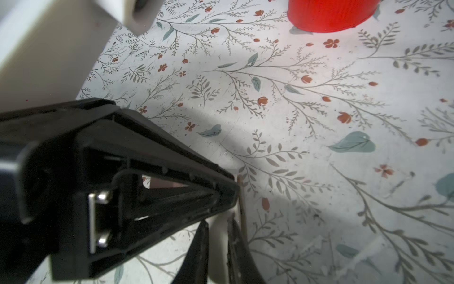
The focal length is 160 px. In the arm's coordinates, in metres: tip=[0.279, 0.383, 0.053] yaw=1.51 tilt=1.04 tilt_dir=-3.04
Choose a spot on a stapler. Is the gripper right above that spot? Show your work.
Stapler: at (218, 245)
Going straight down, the gripper lands at: (230, 232)
Offset right in the image: about -0.009 m
Offset up in the image: about -0.008 m
Image right, in the arm's axes = (cos(yaw), sin(yaw)) = (cos(1.51), sin(1.51)) = (0.061, 0.998)
Image up, in the arm's axes = (-sin(yaw), cos(yaw)) = (-0.998, 0.061)
Move = offset right * image right + offset up * image up = -0.009 * (0.061, 0.998) + (-0.008) * (-0.998, 0.061) = (0.007, -0.009) m
Goal = tip + move = (0.279, 0.383) + (0.007, -0.009) = (0.286, 0.374) m
Length of the move = sqrt(0.007^2 + (-0.009)^2) = 0.011 m
Lined up (within 0.02 m)? 0.011 < 0.02, so yes
